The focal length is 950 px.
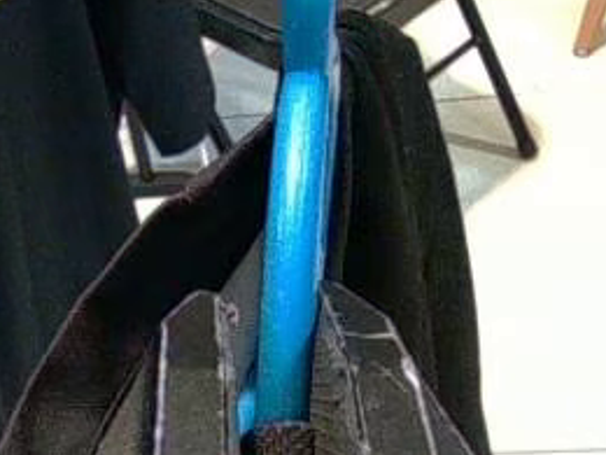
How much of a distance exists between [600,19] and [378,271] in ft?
4.62

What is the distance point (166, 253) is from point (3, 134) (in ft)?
1.43

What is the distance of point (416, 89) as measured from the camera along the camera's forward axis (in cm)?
17.7

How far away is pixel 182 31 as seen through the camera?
2.199 feet

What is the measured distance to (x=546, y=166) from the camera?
1.32 meters

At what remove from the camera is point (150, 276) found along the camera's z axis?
142 millimetres

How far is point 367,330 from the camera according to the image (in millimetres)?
94

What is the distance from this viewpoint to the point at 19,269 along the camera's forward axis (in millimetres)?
576

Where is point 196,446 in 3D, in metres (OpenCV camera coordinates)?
(-0.009, 0.018, 0.076)

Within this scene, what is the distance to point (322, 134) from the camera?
4.22 inches

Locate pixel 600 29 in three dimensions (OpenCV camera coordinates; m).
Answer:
(0.442, -0.299, 1.470)

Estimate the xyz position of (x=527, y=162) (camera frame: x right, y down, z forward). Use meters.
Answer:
(0.303, -0.090, 1.333)

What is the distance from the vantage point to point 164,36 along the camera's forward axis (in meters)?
0.66

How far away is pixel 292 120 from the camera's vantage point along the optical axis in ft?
0.35
